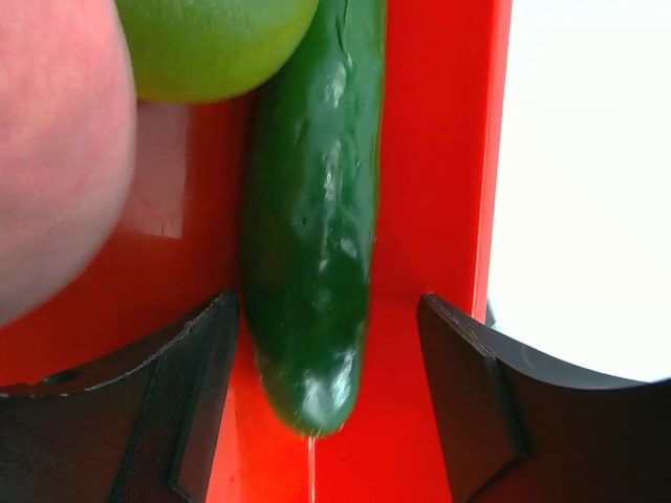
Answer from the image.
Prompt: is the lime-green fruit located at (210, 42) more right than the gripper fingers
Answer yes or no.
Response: No.

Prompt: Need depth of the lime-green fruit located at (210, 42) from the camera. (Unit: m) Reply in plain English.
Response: About 0.075m from the camera.

